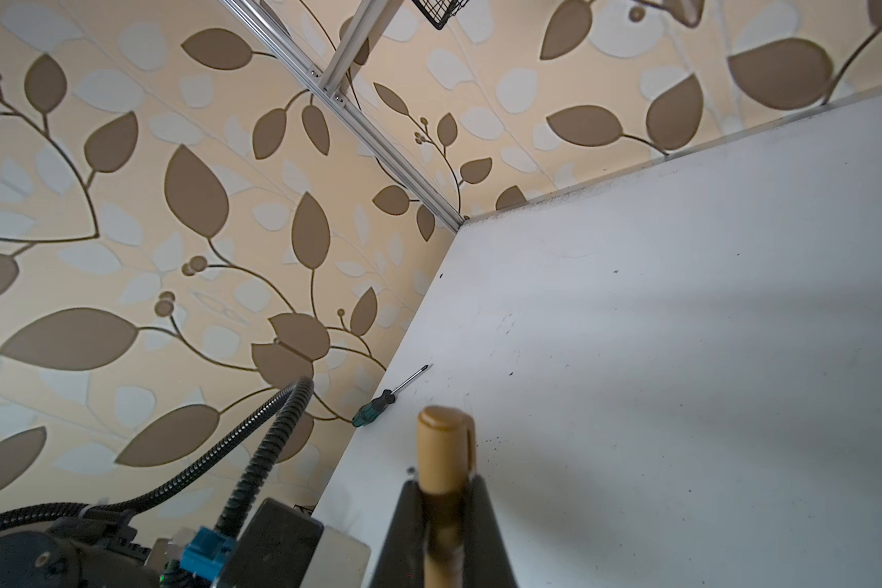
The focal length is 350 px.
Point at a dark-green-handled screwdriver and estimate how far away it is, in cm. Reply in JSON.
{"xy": [371, 409], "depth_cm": 67.6}
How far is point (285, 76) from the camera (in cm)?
72.8
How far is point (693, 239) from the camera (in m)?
0.397
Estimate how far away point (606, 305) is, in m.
0.435
